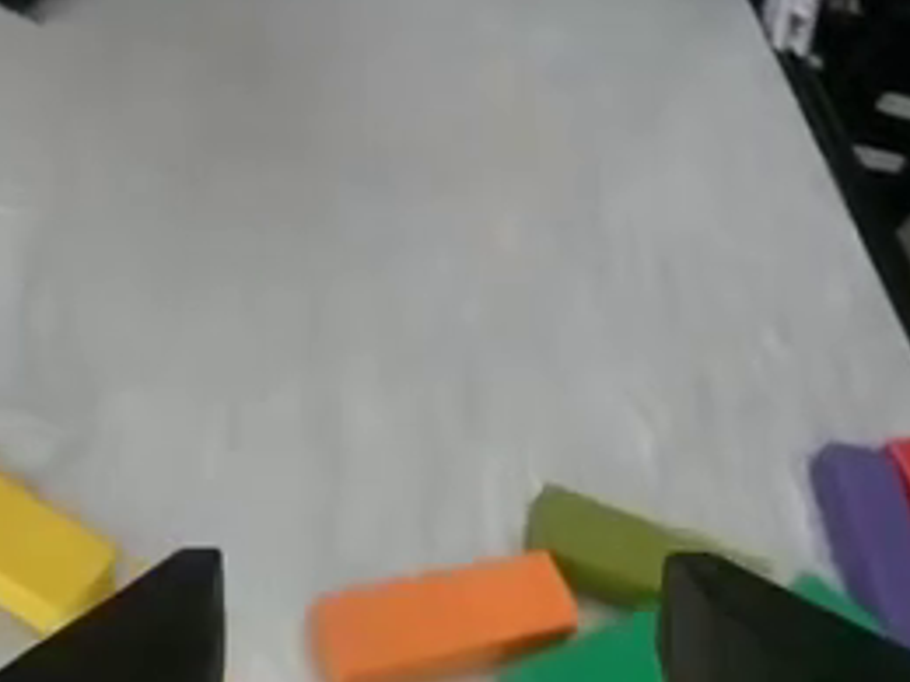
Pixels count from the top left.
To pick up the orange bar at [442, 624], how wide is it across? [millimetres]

about 26 millimetres

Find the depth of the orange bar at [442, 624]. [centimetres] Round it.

about 30 centimetres

